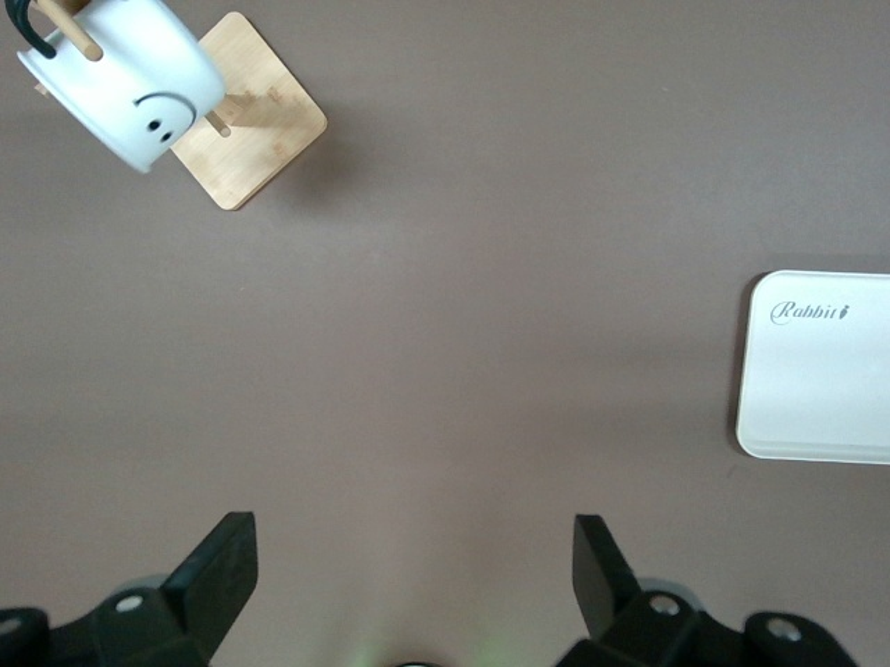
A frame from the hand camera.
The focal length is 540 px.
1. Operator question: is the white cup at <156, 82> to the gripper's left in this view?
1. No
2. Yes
2
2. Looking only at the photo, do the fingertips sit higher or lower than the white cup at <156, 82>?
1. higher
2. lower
2
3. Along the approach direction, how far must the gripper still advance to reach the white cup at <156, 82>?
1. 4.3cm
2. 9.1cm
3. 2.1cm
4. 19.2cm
4
